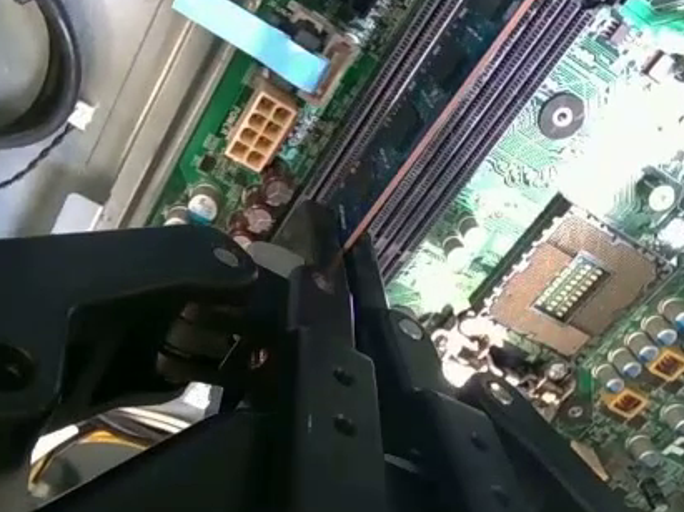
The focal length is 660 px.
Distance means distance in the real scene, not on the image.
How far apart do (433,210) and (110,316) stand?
0.107 metres

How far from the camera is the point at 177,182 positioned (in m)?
0.171

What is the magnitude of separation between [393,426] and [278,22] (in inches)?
3.72

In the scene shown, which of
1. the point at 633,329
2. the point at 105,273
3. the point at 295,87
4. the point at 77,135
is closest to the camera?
the point at 105,273

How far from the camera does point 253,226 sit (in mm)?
167

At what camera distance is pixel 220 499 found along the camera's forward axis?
0.072m

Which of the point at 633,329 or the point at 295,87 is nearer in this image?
the point at 295,87

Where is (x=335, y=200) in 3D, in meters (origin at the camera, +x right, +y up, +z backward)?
(-0.002, 0.014, -0.167)

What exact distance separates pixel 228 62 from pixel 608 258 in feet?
0.392

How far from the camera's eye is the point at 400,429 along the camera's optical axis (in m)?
0.099

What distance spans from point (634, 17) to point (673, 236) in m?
0.066

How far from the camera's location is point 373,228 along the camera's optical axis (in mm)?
177

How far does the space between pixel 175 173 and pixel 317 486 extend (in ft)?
0.389

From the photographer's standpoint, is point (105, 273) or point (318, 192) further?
point (318, 192)

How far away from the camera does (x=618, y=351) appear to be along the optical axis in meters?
0.212

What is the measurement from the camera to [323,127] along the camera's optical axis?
163 millimetres

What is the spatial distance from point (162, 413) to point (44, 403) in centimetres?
16.3

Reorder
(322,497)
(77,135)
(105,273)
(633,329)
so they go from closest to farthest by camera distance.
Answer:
(322,497) → (105,273) → (77,135) → (633,329)

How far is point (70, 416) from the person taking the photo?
91 mm

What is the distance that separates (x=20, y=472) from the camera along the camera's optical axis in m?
0.068

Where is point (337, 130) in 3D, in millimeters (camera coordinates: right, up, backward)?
(-1, 31, -164)

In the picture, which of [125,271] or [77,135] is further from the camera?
[77,135]

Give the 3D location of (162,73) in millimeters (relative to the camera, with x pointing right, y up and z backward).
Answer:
(-47, 48, -170)
